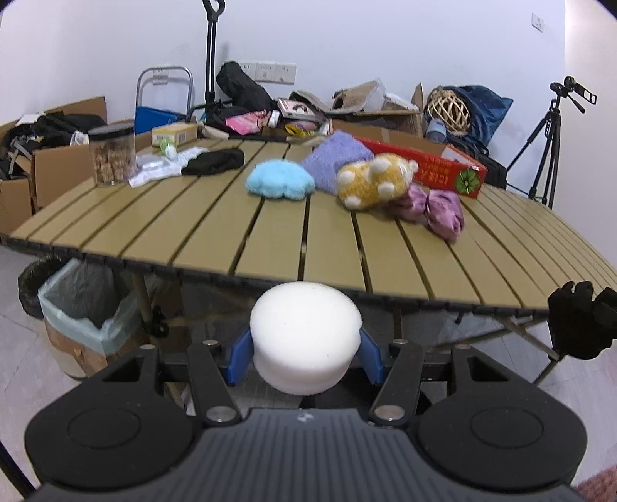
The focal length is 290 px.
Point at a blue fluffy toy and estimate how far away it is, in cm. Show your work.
Pixel: (280, 181)
Edges: (247, 177), (314, 181)
Apparent size = sqrt((314 - 247)^2 + (181 - 177)^2) = 67 px
True size: about 9.3 cm
Distance from the camera = focal length * true size / apparent size = 290 * 9.3 / 67 = 40.3 cm
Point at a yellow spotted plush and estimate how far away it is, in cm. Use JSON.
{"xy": [376, 180], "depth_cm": 33.2}
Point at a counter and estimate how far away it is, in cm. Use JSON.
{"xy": [201, 239], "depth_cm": 27.9}
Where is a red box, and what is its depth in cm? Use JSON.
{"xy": [436, 168], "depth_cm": 50.4}
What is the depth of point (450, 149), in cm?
65.5
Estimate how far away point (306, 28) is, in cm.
93.8
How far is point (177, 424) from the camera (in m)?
0.052
